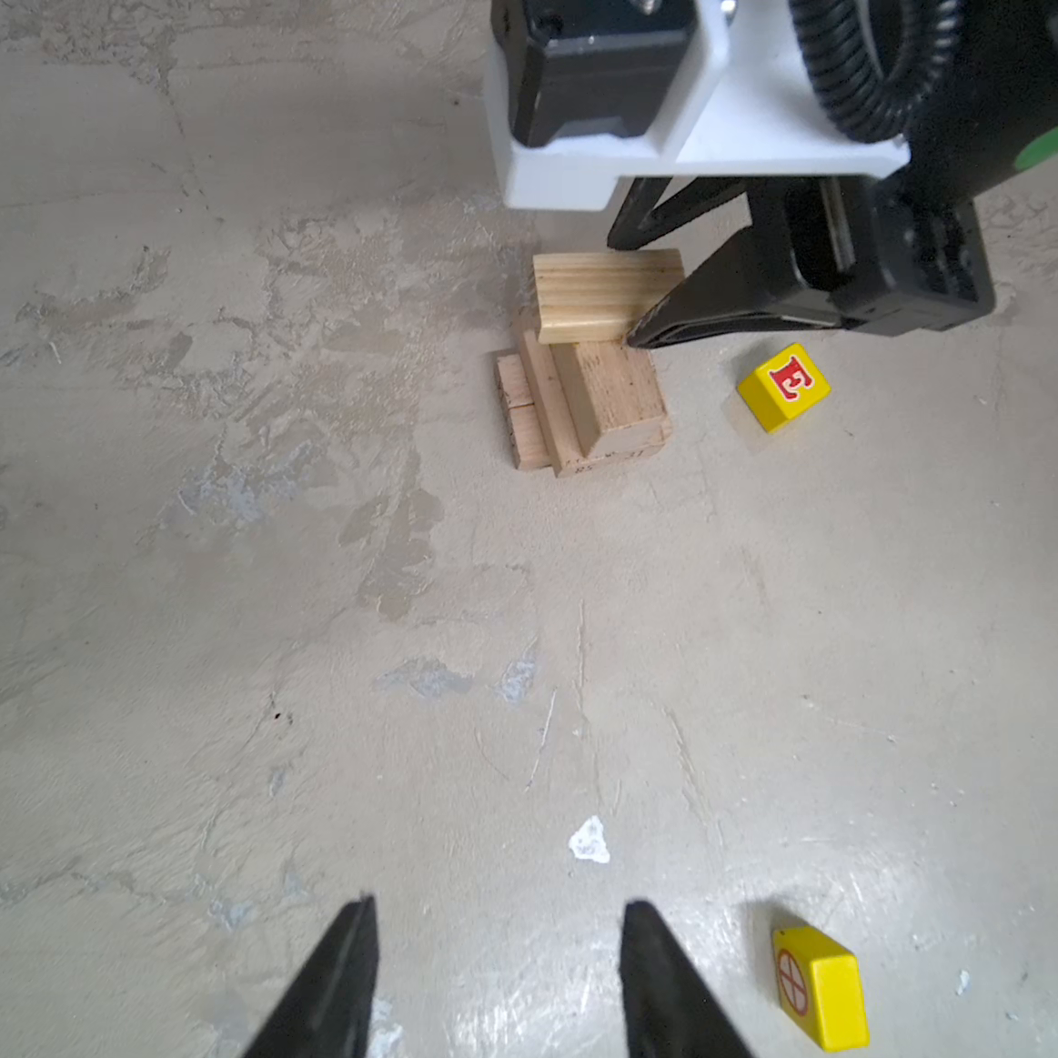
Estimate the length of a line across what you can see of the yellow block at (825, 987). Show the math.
Physical size ~ 3.1 cm
Endpoints: (779, 994), (860, 982)
Size in the image = sqrt((860 - 779)**2 + (994 - 982)**2) = 82 px
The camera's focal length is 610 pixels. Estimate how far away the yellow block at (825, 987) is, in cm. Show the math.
Depth = focal length * physical size / size in the image = 610 * 3.1 / 82 = 23.1 cm
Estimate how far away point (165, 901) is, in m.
0.243
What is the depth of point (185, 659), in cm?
26.4
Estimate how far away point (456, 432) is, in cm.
29.6
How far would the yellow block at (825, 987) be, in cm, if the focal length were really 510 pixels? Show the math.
Depth = focal length * physical size / size in the image = 510 * 3.1 / 82 = 19.3 cm
